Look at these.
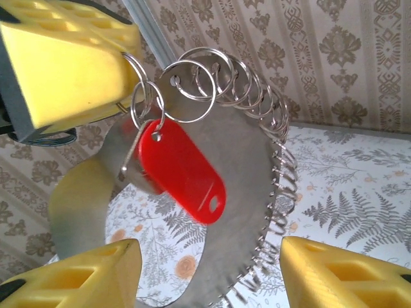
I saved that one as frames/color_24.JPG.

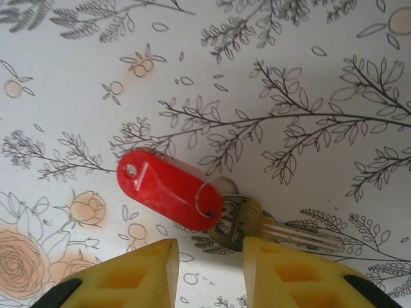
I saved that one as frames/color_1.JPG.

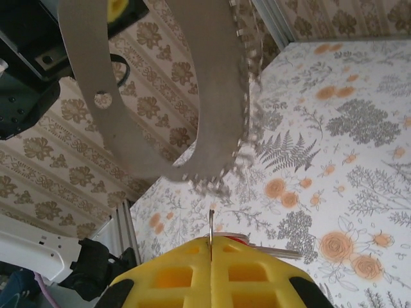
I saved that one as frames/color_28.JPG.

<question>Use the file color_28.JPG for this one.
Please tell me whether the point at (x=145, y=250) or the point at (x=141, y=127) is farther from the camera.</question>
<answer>point at (x=141, y=127)</answer>
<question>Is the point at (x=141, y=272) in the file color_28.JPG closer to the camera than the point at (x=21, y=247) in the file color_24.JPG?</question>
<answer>yes</answer>
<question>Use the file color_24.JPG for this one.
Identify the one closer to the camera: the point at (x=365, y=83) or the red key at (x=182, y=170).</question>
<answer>red key at (x=182, y=170)</answer>
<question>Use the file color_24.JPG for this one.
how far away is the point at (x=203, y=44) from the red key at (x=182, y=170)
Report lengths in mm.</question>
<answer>636</answer>
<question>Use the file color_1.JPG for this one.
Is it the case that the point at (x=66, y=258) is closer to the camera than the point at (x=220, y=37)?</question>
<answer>no</answer>
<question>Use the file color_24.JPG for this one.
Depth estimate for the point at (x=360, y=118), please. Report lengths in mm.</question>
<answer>494</answer>
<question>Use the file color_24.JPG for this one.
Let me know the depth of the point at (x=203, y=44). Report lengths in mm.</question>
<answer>652</answer>
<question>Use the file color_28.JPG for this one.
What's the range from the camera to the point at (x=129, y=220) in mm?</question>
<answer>712</answer>
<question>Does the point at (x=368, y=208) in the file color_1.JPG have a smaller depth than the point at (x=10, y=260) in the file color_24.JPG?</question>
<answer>yes</answer>
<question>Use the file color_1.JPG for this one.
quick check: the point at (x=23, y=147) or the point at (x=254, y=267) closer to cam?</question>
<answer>point at (x=254, y=267)</answer>
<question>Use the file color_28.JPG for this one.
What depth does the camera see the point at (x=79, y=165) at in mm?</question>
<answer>720</answer>
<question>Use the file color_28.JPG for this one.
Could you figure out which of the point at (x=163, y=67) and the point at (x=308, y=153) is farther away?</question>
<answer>point at (x=163, y=67)</answer>
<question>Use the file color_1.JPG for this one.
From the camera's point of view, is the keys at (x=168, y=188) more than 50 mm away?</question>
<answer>yes</answer>
